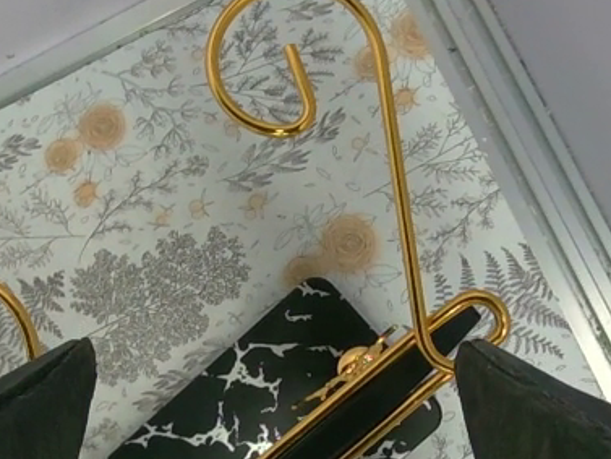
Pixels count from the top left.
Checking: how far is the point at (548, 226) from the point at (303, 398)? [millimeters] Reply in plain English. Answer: Between the point at (548, 226) and the point at (303, 398), the distance is 229 mm.
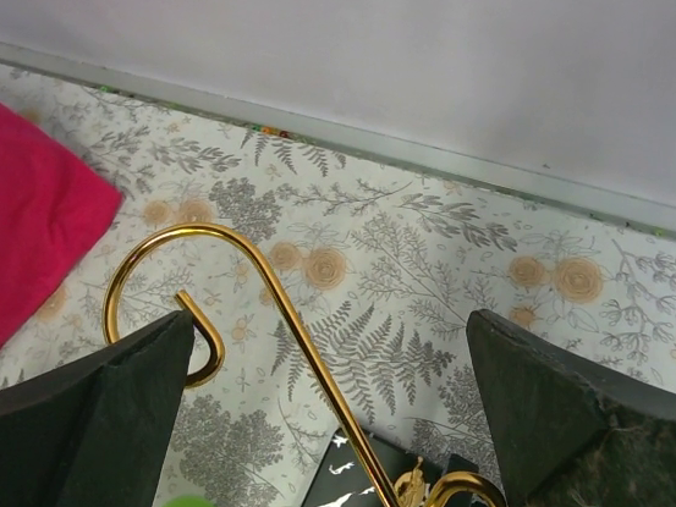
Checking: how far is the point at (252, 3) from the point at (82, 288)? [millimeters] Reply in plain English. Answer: Between the point at (252, 3) and the point at (82, 288), the distance is 321 mm.
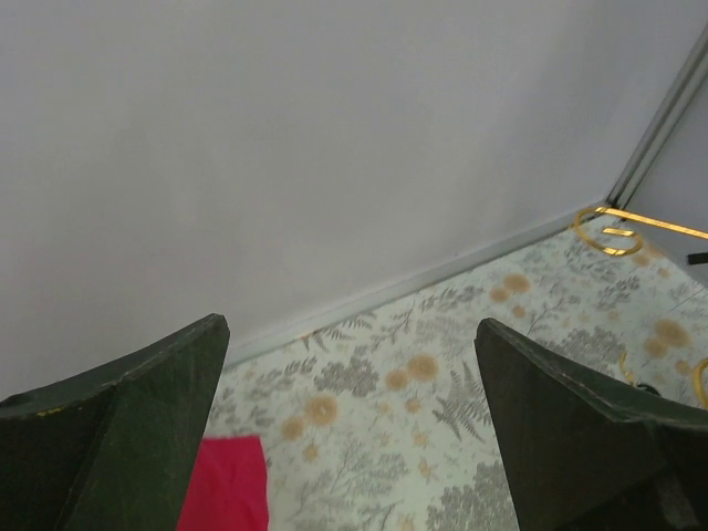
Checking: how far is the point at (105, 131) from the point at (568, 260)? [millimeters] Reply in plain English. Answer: Between the point at (105, 131) and the point at (568, 260), the distance is 664 mm.
